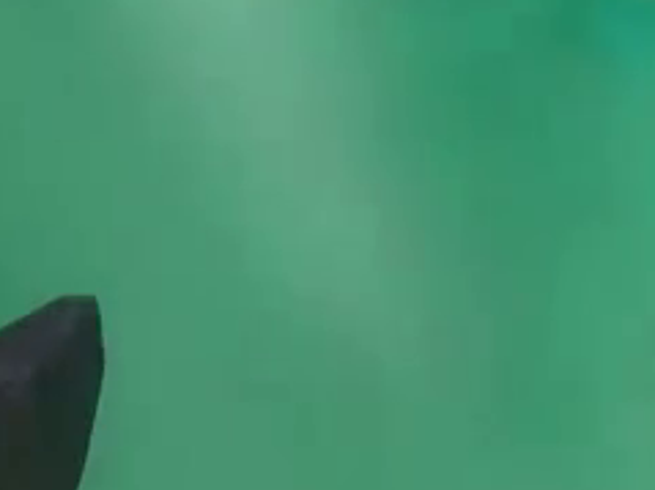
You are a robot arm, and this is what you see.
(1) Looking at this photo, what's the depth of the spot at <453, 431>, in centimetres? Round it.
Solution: Maybe 28 cm.
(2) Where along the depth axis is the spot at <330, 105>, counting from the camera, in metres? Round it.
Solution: Depth: 0.30 m.
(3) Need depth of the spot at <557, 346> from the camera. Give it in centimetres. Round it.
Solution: Around 28 cm.
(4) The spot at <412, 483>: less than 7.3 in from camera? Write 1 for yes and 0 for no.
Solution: 0
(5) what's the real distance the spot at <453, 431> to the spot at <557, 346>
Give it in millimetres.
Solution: I get 42 mm.
